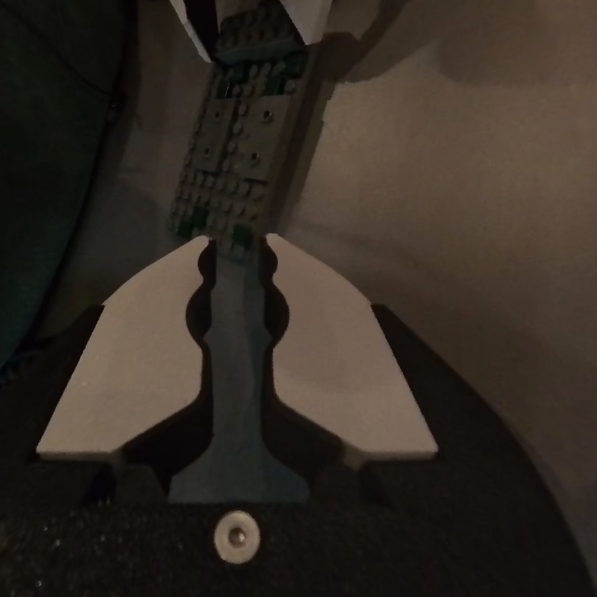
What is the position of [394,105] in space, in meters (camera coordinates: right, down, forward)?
(0.031, -0.066, 0.131)

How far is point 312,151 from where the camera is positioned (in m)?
0.147

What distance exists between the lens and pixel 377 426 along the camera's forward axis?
7.2cm

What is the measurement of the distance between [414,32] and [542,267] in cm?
8.5

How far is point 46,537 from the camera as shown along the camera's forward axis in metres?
0.047

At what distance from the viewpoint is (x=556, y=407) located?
0.355 feet

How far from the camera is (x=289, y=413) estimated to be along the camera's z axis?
72 millimetres

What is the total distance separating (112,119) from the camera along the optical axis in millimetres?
223

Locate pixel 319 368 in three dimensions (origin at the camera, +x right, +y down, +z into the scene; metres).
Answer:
(0.003, 0.013, 0.081)

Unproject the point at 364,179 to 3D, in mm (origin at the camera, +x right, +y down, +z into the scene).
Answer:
(21, -42, 136)

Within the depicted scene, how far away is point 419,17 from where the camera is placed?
0.127 m

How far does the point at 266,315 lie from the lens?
108 millimetres

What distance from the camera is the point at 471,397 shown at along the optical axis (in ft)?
0.263
